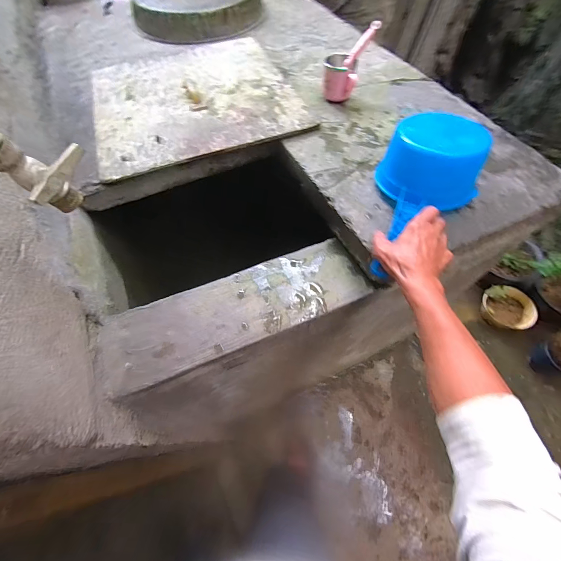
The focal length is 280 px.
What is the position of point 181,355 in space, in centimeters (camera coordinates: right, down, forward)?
(-16.5, 12.4, 46.7)

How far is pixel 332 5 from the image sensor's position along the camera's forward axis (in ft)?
5.234

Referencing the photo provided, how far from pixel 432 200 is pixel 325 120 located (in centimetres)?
34.6

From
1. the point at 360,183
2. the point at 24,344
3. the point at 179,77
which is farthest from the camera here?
the point at 179,77

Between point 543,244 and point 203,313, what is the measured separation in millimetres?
1881

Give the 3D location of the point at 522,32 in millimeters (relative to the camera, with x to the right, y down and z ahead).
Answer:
(1156, -1186, 1346)

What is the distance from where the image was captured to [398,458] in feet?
3.886

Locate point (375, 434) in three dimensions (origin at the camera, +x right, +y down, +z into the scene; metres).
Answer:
(0.414, 0.675, 1.231)

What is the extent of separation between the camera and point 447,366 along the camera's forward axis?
1.057 ft

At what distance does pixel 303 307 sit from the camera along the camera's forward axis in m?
0.515

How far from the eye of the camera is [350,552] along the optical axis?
1.014m

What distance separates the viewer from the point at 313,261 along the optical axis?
0.569 metres

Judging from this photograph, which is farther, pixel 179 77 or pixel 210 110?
pixel 179 77

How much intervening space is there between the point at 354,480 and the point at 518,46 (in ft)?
7.049

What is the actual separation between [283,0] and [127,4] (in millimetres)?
562

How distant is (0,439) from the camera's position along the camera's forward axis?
248mm

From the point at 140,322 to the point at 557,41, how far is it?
1.955 metres

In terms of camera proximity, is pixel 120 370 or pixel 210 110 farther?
pixel 210 110

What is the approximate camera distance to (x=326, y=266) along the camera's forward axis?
0.563 meters

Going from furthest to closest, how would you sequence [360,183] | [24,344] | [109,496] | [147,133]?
[147,133] → [360,183] → [109,496] → [24,344]

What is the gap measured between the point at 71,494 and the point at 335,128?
2.666 feet

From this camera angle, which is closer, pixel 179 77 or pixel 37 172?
pixel 37 172

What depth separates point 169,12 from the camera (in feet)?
2.879
